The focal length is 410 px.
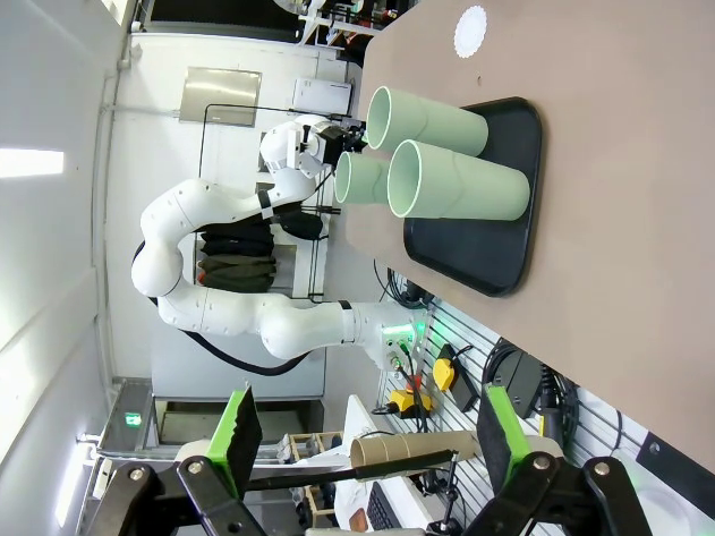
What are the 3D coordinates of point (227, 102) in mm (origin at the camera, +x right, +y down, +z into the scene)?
(-1379, -1767, 3998)

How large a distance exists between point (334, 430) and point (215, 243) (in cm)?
229.6

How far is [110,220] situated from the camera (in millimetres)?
3981

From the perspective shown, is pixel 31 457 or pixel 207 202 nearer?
pixel 207 202

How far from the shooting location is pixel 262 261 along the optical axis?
13.337 ft

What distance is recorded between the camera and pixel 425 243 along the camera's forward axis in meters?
0.727

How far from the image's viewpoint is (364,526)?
3.701 feet

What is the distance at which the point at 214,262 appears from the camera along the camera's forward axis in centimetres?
396.2

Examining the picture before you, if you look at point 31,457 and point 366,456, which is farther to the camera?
point 31,457

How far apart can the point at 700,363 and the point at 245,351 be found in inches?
166.15

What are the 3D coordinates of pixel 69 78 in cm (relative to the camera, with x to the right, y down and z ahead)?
(-247.8, -166.3, 267.1)

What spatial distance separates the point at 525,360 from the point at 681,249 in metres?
0.410

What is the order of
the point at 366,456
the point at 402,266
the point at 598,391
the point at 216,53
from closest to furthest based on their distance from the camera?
the point at 598,391, the point at 366,456, the point at 402,266, the point at 216,53

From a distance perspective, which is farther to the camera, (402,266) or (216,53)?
(216,53)

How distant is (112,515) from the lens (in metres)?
0.079

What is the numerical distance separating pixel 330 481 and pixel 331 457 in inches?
16.95

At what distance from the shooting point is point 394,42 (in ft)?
2.880

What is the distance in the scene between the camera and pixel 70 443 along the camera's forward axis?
297.6 centimetres

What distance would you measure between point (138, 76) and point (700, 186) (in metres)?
4.840

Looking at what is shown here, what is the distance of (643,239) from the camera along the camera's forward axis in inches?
12.46

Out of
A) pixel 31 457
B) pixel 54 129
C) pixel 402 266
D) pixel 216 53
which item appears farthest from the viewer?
pixel 216 53

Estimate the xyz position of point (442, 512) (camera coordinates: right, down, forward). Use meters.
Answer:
(0.197, 0.561, 0.818)

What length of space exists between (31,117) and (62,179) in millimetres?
830
